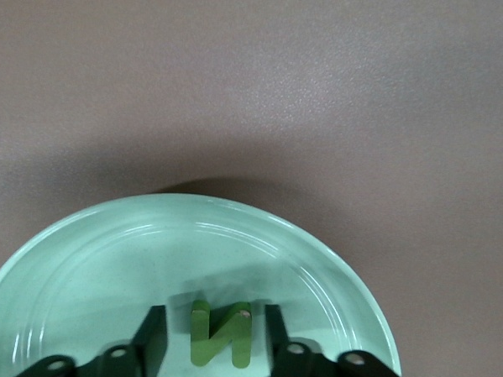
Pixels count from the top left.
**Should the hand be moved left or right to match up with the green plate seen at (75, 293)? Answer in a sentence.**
For the green plate seen at (75, 293), it's left.

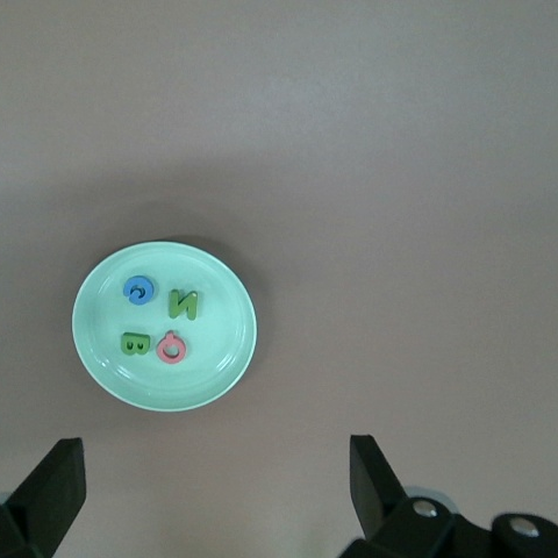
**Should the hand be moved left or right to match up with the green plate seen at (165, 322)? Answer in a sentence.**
For the green plate seen at (165, 322), it's left.

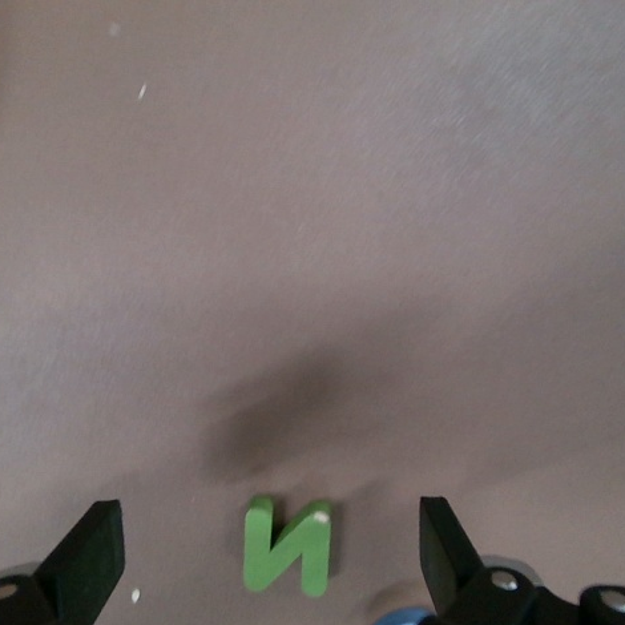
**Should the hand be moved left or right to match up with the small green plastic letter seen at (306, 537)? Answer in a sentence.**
For the small green plastic letter seen at (306, 537), it's right.

